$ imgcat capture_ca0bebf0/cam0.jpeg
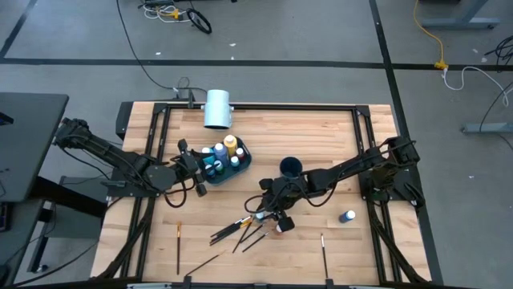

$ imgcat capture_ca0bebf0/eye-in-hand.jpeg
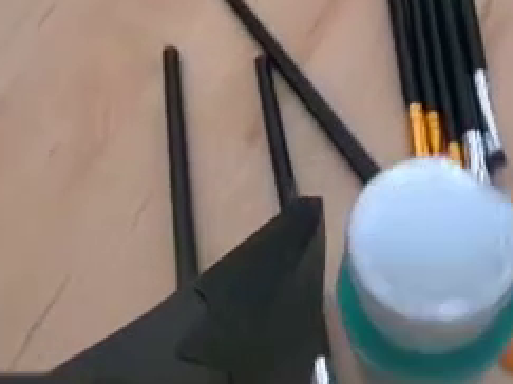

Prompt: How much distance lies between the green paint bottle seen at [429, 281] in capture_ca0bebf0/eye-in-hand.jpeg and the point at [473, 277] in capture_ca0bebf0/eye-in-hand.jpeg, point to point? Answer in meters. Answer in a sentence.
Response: That's roughly 0.006 m.

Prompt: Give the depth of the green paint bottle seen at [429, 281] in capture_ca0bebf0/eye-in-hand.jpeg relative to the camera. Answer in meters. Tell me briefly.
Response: Estimated at 0.090 m.

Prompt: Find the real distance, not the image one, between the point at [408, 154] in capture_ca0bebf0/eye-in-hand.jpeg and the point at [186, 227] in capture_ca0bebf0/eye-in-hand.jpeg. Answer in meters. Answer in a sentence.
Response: That's roughly 0.071 m.

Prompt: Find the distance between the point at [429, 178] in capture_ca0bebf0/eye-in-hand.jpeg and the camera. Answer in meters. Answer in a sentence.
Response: It's roughly 0.094 m from the lens.

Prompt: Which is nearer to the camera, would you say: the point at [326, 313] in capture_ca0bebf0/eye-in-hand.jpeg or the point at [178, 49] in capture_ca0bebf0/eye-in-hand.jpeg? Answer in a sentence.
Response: The point at [326, 313] in capture_ca0bebf0/eye-in-hand.jpeg is in front.

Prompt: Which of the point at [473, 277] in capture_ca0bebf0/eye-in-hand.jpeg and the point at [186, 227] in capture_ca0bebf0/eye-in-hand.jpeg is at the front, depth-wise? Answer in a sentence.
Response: The point at [473, 277] in capture_ca0bebf0/eye-in-hand.jpeg is closer.

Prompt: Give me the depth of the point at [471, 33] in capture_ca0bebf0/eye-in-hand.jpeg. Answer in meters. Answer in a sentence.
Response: It's 0.221 m away.

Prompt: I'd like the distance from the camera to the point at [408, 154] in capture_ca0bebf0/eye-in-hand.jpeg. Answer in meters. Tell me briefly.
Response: Close to 0.211 m.

